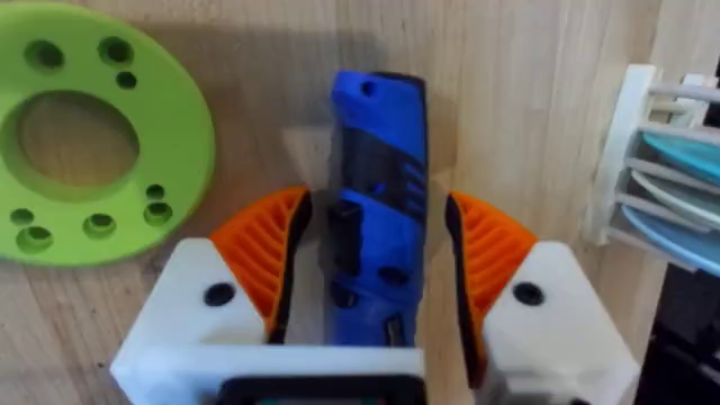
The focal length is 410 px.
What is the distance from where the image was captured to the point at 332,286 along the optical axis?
19.3 centimetres

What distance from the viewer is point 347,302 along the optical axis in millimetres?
190

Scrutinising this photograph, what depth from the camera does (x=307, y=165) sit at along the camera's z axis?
19.5 centimetres

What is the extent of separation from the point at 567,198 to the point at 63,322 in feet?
0.97

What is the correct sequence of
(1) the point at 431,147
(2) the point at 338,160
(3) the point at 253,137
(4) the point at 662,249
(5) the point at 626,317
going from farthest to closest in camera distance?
(5) the point at 626,317 → (4) the point at 662,249 → (1) the point at 431,147 → (2) the point at 338,160 → (3) the point at 253,137

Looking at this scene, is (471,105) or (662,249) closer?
(471,105)

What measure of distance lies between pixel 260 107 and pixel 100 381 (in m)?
0.14

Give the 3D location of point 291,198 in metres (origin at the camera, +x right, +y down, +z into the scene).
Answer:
(-0.034, 0.001, 0.192)

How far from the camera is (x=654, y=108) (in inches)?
11.04

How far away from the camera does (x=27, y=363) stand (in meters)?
0.17

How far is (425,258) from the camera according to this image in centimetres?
24.8

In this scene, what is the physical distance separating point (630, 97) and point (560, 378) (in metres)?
0.23

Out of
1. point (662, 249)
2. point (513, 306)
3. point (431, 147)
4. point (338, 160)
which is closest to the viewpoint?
point (513, 306)

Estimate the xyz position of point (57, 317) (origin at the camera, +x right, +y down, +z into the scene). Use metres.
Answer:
(-0.125, 0.050, 0.168)

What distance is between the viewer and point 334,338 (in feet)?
0.65

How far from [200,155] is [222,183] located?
28 mm

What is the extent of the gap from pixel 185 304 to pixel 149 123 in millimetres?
65

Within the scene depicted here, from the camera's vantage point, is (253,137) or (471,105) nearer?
(253,137)

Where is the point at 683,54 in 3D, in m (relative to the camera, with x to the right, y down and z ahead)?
(0.229, -0.102, 0.296)

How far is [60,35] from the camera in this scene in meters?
0.12

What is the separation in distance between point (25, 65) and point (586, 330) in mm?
194

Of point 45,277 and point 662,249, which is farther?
point 662,249

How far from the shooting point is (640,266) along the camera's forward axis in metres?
0.36
